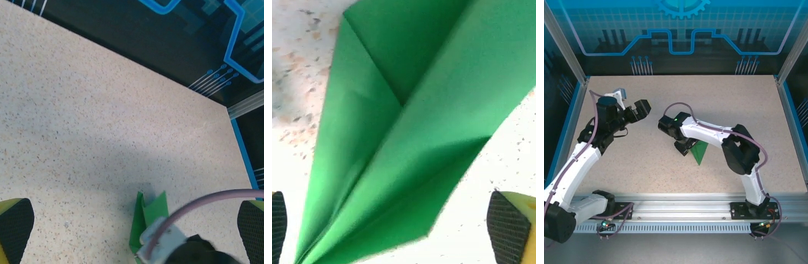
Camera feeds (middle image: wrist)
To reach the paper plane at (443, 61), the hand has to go right.
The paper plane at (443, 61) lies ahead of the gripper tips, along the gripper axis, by 1.7 in.
